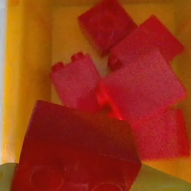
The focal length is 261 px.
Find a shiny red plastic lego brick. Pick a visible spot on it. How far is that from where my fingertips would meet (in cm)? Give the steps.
Where the fingertips would meet: at (66, 176), depth ~ 9.3 cm
Shiny red plastic lego brick: at (75, 164), depth ~ 6.9 cm
Ahead = object depth - fingertip depth = 6.9 - 9.3 = -2.4 cm
Right of the fingertips ~ 0.2 cm
Down from the fingertips ~ -1.2 cm
Distance = sqrt(ahead**2 + right**2 + down**2) = sqrt((-2.4)**2 + 0.2**2 + (-1.2)**2) = 2.7 cm
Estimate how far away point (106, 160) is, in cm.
6.8
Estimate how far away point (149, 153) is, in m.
0.167
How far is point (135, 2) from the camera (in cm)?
20.0
